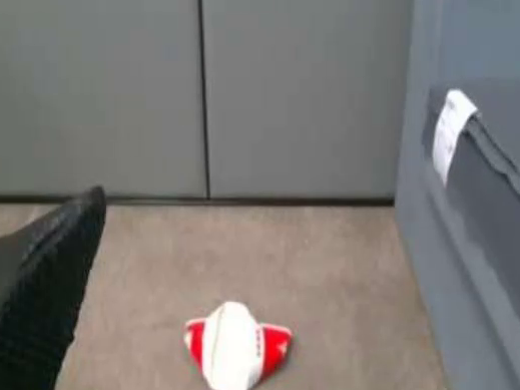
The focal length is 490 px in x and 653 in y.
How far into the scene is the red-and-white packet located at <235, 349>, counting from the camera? From the lens, the red-and-white packet located at <235, 349> is about 0.722m away.
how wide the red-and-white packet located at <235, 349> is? Side to side, the width of the red-and-white packet located at <235, 349> is about 0.127m.
